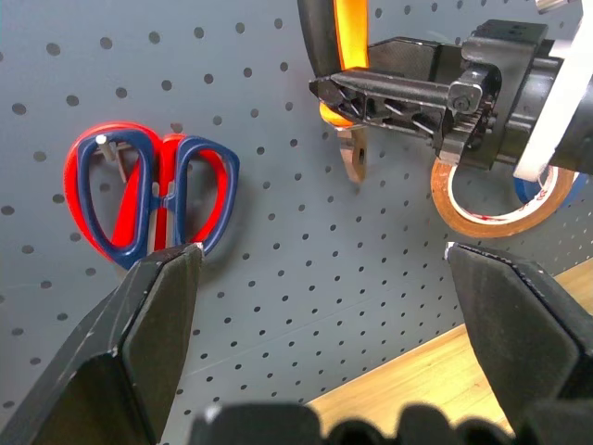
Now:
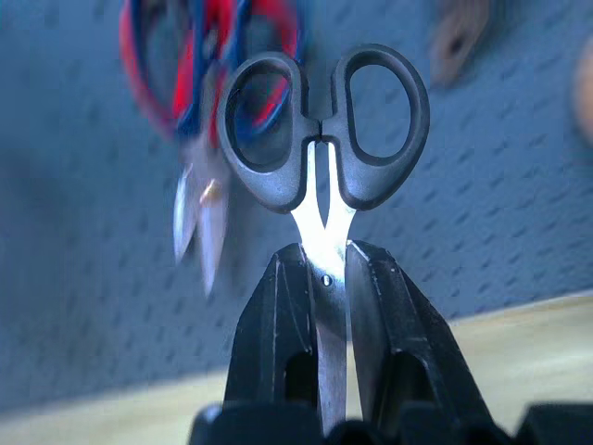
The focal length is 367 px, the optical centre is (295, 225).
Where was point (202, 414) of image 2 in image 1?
on the gripper
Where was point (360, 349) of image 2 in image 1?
on the gripper
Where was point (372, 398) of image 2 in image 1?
on the gripper
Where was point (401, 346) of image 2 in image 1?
on the gripper
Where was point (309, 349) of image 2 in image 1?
on the gripper
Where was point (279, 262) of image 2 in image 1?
on the gripper
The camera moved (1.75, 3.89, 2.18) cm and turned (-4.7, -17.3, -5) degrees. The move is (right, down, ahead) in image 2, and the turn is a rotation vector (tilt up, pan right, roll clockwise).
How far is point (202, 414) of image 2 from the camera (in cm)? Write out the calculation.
Match in image 1: it moves with the camera, so can't triangulate
Depth ~ 5.2 cm
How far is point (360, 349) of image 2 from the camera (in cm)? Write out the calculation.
Match in image 1: it moves with the camera, so can't triangulate
Depth ~ 8.2 cm
